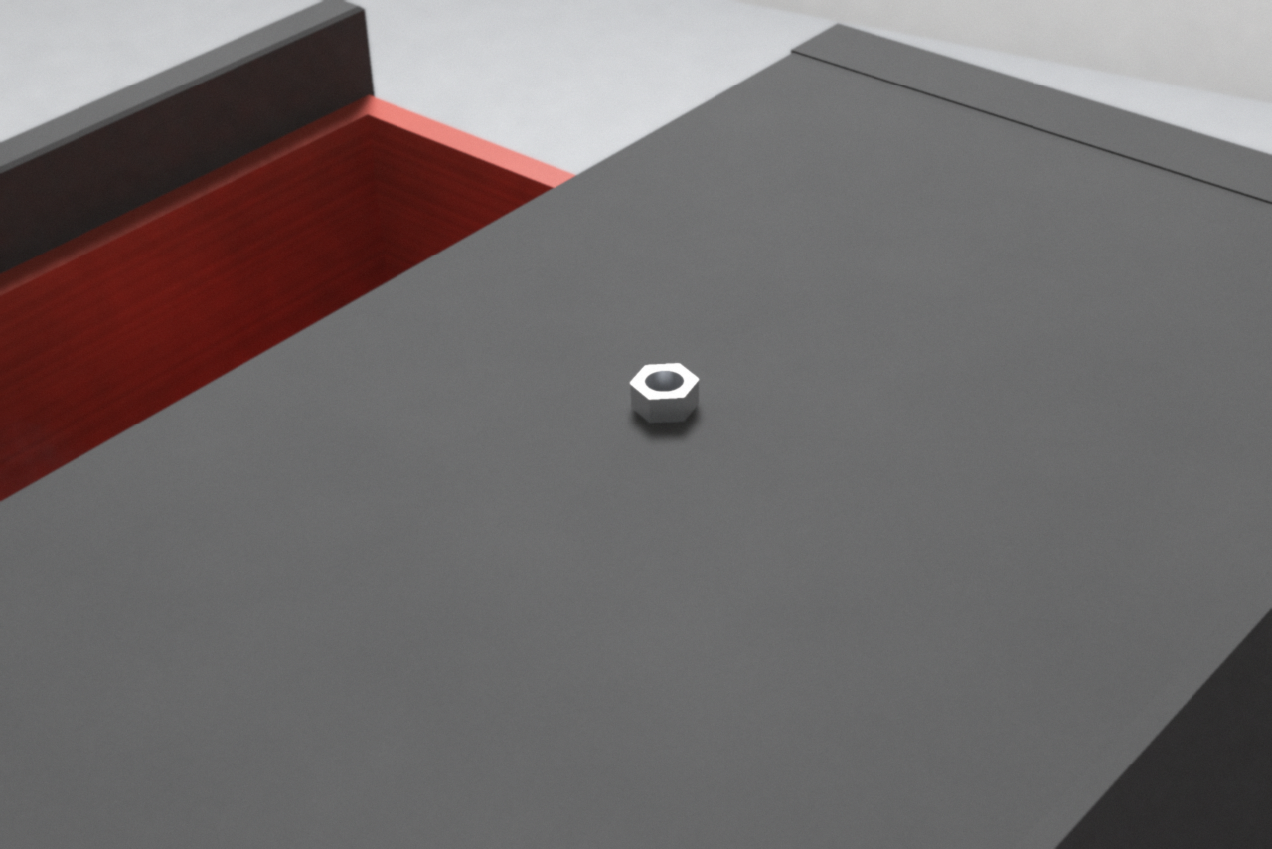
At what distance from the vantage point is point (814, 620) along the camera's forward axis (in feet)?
0.957

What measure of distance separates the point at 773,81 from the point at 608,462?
14.0 centimetres

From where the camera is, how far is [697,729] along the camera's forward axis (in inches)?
10.80

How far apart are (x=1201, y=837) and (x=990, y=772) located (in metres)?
0.058

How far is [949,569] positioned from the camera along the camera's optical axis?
300 millimetres

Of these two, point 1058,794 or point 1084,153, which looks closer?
point 1058,794

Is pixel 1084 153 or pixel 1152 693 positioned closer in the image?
pixel 1152 693

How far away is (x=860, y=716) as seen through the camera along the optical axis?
0.903 feet

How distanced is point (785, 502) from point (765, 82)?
0.148m

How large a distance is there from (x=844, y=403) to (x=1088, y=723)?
0.081m

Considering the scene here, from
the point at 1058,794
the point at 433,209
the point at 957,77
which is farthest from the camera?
the point at 433,209

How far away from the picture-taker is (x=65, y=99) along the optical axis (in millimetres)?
3396

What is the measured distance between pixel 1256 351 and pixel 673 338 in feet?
0.323

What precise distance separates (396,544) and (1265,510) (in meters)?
0.131

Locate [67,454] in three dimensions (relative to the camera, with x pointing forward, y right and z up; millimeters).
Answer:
(489, -136, -7)

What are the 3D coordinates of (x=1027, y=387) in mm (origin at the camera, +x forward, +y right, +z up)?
(338, 65, 6)

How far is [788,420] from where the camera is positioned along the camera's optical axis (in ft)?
1.091

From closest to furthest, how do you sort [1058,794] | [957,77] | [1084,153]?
[1058,794] → [1084,153] → [957,77]

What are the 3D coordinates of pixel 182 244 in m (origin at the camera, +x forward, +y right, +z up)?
(0.494, -0.109, 0.043)

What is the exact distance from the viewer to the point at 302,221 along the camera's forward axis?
522 millimetres

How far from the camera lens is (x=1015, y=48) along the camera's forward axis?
11.235 feet

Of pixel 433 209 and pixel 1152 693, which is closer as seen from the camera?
pixel 1152 693

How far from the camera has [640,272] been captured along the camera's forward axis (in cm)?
37.2
